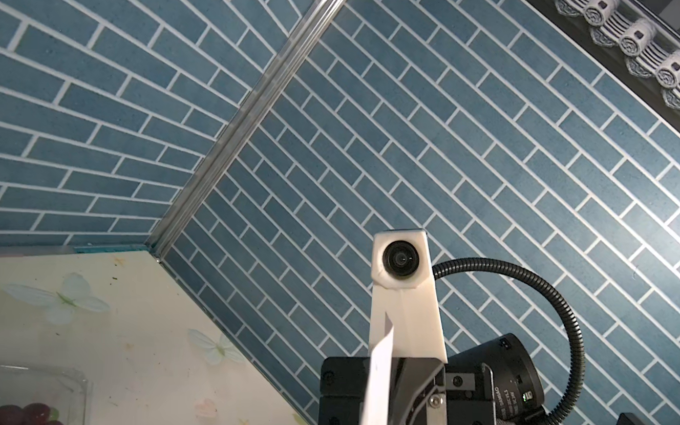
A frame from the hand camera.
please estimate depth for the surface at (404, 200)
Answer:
Along the camera's viewing axis, the surface at (404, 200) is 68.6 centimeters out.
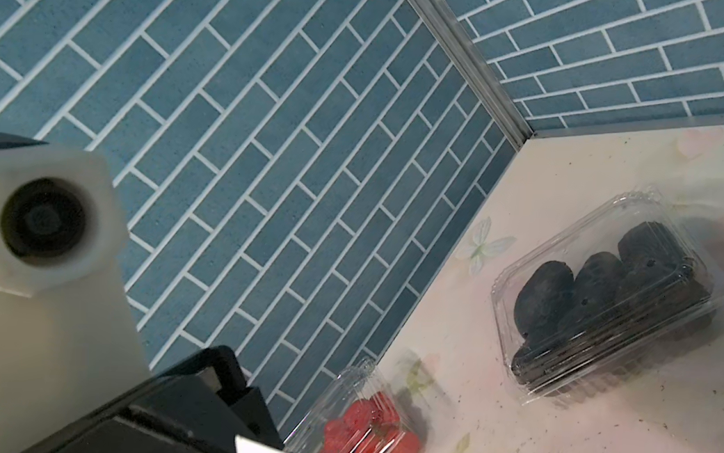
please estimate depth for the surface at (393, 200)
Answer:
Along the camera's viewing axis, the surface at (393, 200) is 78.4 centimeters out.
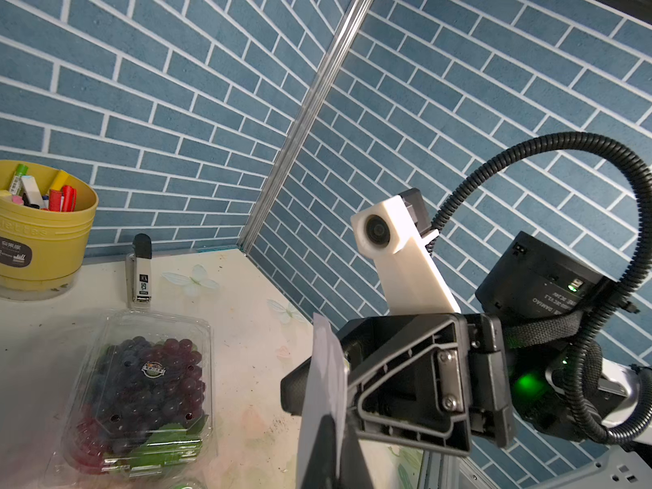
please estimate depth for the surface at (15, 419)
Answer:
Along the camera's viewing axis, the surface at (15, 419) is 30.6 centimeters out.
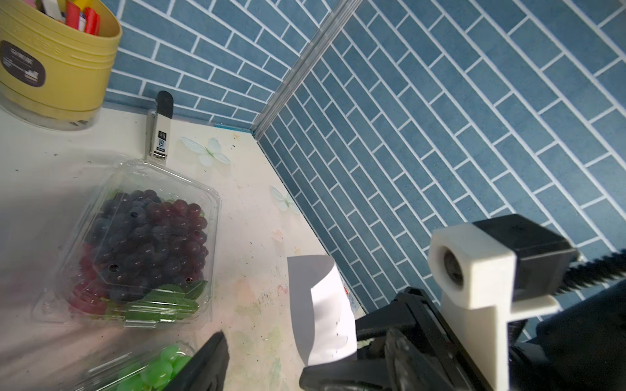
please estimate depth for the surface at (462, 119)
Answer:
Along the camera's viewing axis, the surface at (462, 119) is 50.5 centimeters out.
